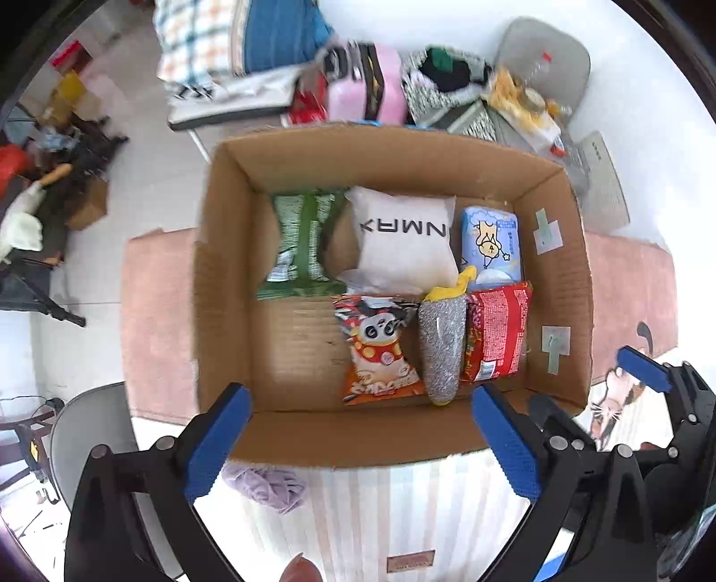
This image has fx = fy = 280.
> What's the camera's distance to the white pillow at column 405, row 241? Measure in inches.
9.1 inches
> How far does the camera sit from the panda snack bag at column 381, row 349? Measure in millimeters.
244 millimeters
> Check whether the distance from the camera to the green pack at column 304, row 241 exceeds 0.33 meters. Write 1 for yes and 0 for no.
0
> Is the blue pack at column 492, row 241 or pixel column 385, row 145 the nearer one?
Pixel column 385, row 145
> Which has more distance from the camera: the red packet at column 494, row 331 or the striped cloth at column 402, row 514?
The striped cloth
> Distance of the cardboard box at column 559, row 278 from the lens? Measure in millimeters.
232 millimeters
